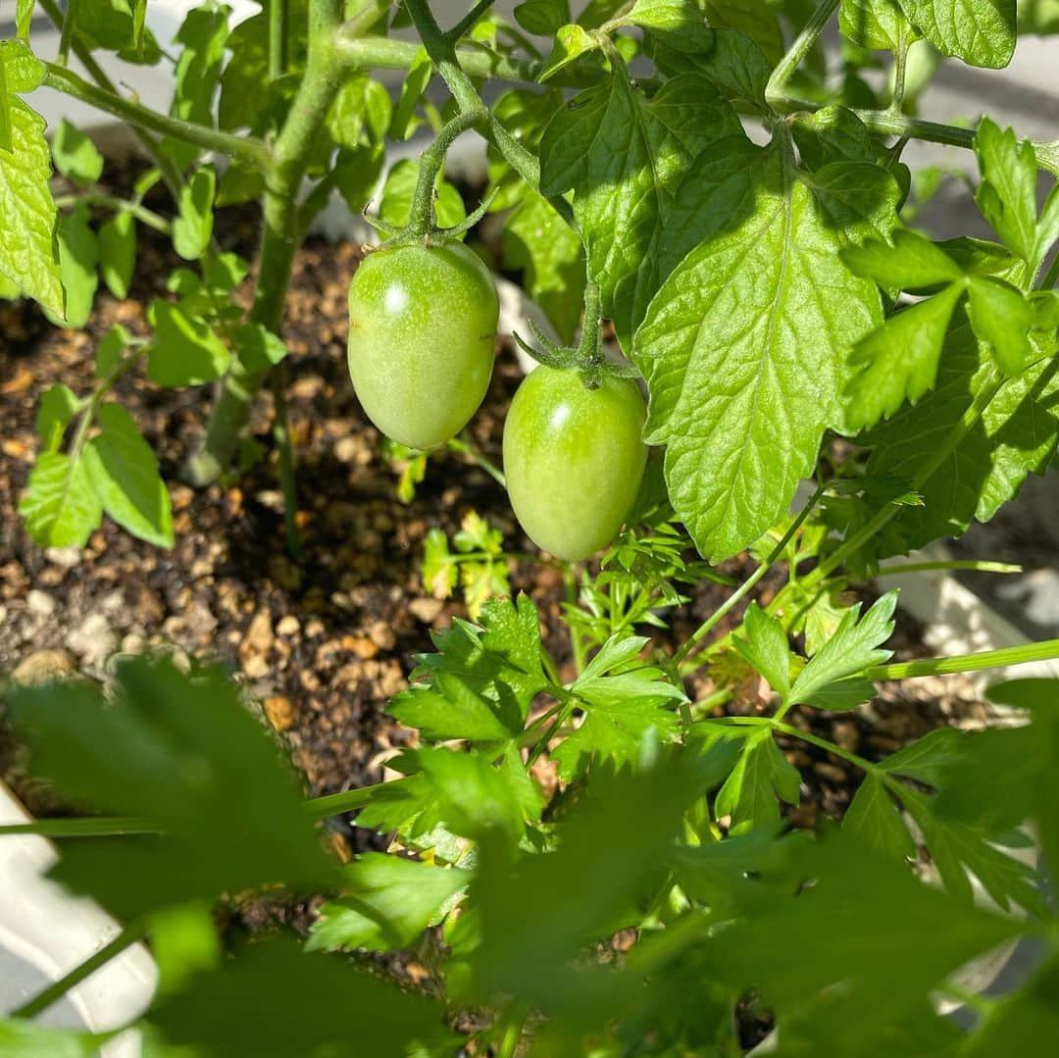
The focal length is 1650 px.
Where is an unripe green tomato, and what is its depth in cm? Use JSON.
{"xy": [422, 339], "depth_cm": 28.3}
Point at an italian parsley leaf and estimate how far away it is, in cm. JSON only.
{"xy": [172, 789], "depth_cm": 18.2}
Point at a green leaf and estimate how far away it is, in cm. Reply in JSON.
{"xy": [756, 333], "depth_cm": 27.2}
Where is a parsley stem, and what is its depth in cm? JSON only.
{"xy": [746, 582], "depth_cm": 31.7}
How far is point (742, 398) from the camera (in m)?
0.274
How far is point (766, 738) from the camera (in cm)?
28.3
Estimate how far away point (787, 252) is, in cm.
27.2
